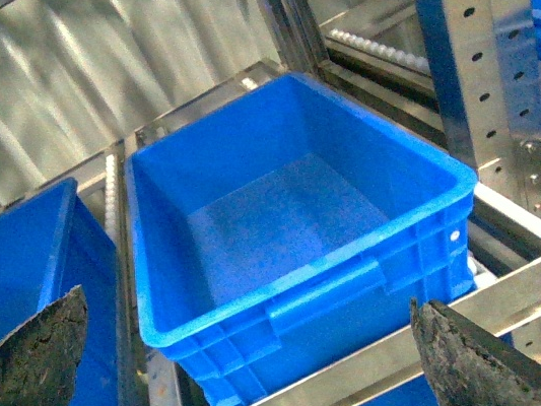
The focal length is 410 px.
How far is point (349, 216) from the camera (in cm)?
60.6
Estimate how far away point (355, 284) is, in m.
0.361
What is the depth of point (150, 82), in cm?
120.3
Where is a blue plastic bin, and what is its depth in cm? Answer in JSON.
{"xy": [293, 219], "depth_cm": 65.9}
